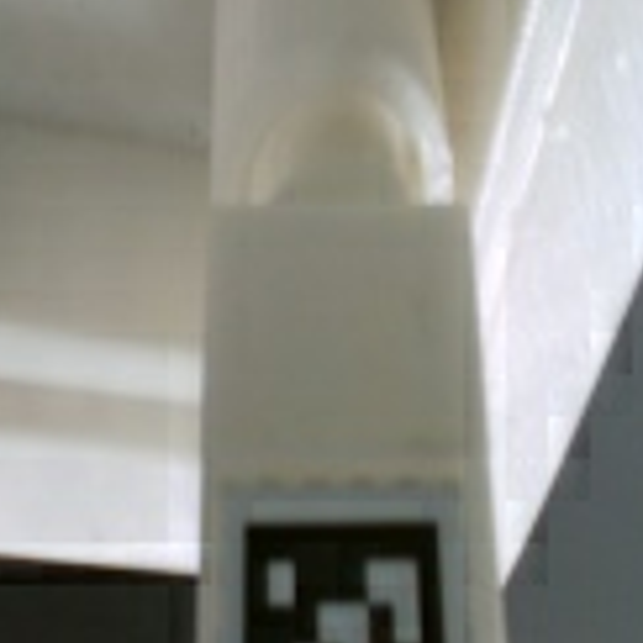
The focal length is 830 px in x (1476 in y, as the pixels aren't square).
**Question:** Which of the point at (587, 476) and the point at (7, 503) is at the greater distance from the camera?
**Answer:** The point at (587, 476), I'd say.

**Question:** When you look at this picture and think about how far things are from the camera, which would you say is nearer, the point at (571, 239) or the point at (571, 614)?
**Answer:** The point at (571, 239) is nearer.

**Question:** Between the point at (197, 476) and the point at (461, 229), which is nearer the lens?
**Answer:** The point at (461, 229).

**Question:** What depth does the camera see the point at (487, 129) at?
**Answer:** It's roughly 11.2 centimeters from the lens.

